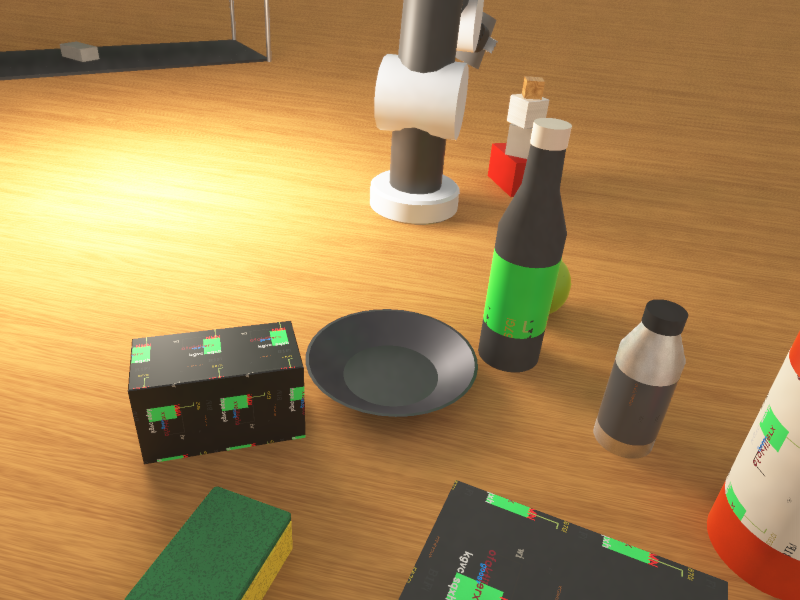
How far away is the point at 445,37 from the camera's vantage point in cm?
77.1

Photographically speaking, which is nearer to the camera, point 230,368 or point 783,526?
point 783,526

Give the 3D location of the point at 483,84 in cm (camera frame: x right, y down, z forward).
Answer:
(20.3, -52.4, 153.9)

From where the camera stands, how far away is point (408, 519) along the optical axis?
1.494ft

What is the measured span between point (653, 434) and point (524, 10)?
2518mm

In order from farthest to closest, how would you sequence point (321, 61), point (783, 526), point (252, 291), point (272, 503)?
point (321, 61)
point (252, 291)
point (272, 503)
point (783, 526)

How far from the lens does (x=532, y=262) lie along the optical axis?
54.0cm

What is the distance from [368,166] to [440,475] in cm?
65.3

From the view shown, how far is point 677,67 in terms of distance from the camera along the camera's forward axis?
6.077ft

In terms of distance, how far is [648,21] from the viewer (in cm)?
259.1

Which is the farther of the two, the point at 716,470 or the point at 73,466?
the point at 716,470

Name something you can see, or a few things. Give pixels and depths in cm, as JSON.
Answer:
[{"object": "box", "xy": [216, 390], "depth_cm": 46.4}, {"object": "bottle", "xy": [527, 256], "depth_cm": 53.8}]

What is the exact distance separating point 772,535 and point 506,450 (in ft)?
0.627

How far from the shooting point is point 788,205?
3.296 ft

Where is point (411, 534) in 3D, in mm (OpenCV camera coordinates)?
(8, 165, 445)

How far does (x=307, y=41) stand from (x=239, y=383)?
1.599m

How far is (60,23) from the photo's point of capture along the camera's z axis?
183.3 cm

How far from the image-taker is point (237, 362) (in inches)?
18.71
